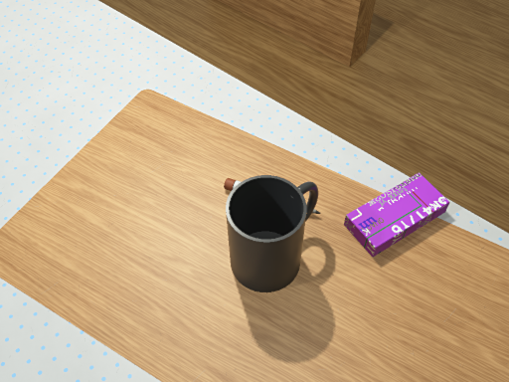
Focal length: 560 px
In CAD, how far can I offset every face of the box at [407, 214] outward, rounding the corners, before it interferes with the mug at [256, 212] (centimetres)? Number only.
4
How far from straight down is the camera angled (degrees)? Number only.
36
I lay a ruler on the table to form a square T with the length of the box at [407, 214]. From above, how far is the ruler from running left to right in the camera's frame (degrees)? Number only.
58
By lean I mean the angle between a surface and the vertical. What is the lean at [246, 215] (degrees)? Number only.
0
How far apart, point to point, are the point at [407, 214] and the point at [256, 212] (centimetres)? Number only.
17
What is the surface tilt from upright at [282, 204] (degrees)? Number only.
0
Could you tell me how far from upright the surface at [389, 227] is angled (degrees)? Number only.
90
